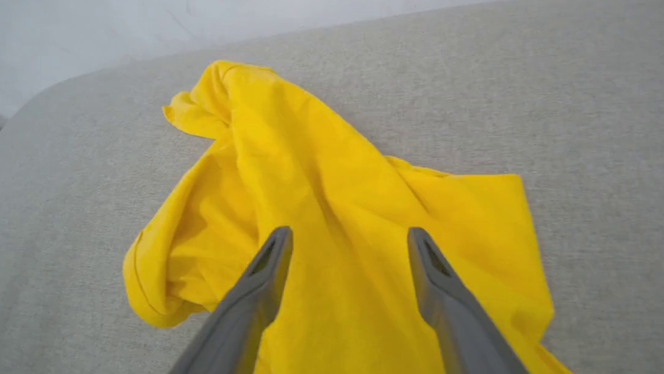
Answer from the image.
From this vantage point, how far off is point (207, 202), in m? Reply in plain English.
I'd say 0.166 m.
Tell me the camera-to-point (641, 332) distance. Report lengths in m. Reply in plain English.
It's about 0.126 m away.
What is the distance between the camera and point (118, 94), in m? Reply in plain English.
It's roughly 0.380 m from the lens.
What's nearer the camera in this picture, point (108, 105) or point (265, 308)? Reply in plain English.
Point (265, 308) is closest.
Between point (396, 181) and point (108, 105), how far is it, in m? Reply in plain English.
They're about 0.377 m apart.
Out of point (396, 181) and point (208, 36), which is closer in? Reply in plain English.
Closer: point (396, 181)
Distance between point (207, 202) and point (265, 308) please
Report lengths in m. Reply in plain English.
0.102 m or so.
